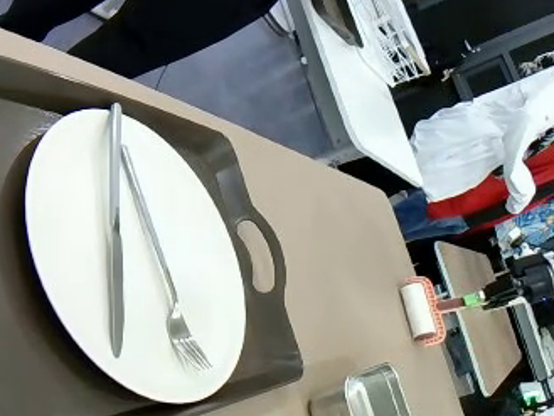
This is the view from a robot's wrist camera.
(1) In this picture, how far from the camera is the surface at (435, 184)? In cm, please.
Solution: 203.2
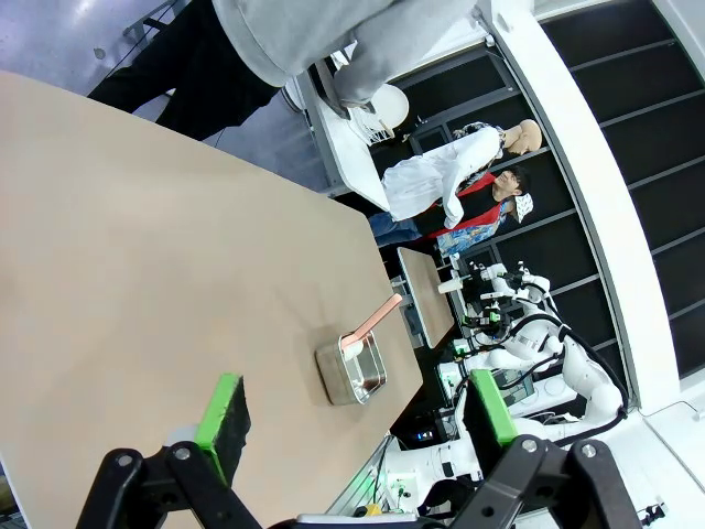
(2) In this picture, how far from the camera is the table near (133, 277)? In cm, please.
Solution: 37.8
